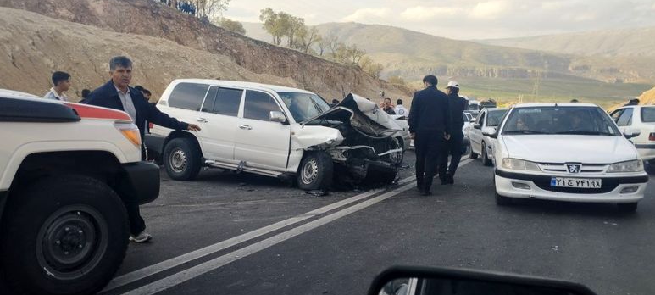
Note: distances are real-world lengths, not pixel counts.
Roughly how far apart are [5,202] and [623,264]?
517cm

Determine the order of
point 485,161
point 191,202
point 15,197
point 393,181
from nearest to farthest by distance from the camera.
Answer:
point 15,197, point 191,202, point 393,181, point 485,161

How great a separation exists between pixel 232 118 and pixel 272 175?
1.37 meters

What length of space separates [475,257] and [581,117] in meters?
4.58

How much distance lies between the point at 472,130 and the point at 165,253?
12113mm

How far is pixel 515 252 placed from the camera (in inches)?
221

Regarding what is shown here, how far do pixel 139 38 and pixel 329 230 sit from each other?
29886mm

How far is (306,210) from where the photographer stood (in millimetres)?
7733

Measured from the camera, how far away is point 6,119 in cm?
366

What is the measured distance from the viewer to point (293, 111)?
997 cm

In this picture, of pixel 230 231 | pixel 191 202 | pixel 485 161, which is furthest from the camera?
pixel 485 161

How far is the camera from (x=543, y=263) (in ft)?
17.2

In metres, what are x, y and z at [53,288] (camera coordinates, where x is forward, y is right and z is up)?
(3.84, -1.88, -0.97)

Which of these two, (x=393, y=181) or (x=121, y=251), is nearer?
(x=121, y=251)

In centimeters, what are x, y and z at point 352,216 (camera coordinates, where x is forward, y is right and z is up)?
(733, 32, -90)

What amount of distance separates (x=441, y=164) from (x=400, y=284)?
8.63m

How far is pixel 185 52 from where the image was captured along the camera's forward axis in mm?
34217

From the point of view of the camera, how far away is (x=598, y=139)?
8101mm

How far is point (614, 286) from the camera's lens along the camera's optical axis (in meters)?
4.57

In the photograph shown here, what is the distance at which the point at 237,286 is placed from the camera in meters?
4.41

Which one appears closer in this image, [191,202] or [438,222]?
[438,222]

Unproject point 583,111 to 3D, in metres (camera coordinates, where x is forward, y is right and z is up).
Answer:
(8.98, 4.10, 0.58)

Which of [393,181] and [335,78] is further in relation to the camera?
[335,78]
